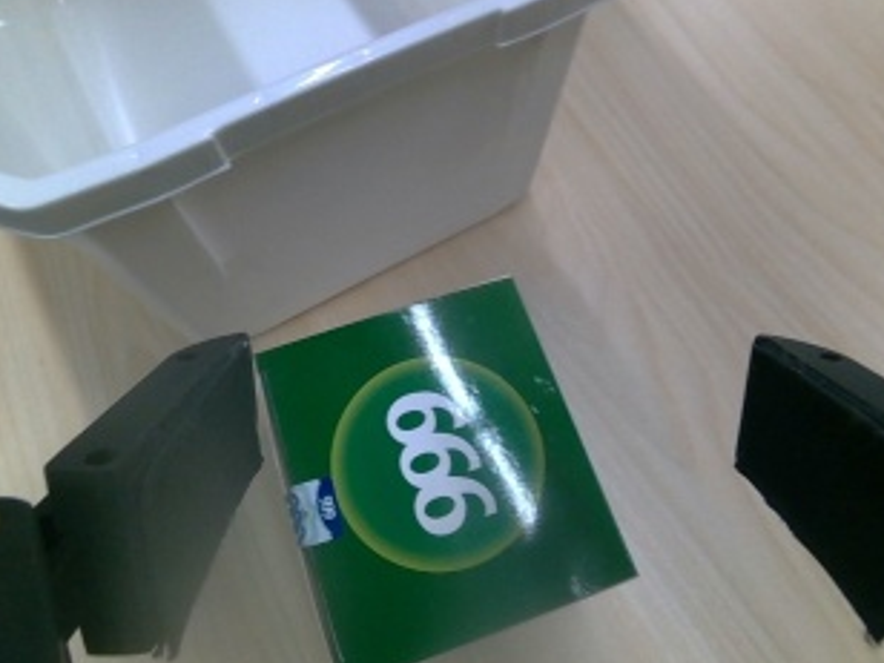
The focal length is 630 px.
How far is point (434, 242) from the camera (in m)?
0.255
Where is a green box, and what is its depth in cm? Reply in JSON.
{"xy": [460, 535], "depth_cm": 14.9}
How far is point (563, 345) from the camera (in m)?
0.247
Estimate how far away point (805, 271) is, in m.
0.258
